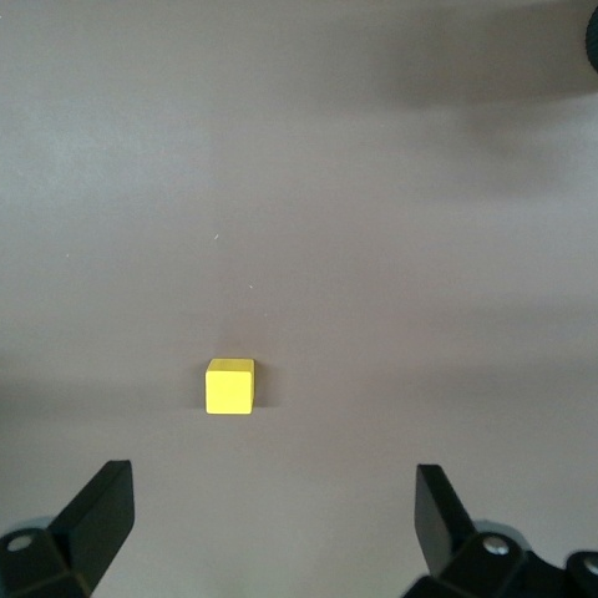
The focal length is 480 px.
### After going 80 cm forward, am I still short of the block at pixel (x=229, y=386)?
No.

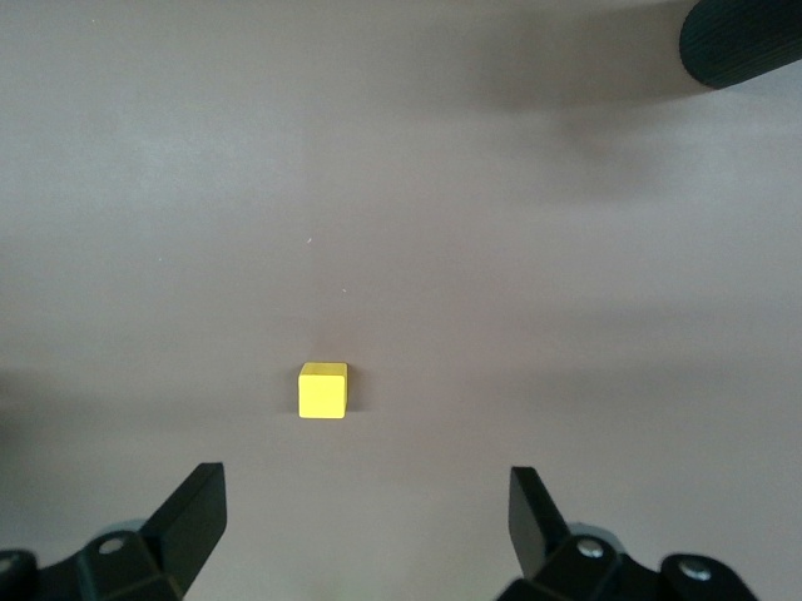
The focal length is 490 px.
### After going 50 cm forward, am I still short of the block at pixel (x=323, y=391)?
No.

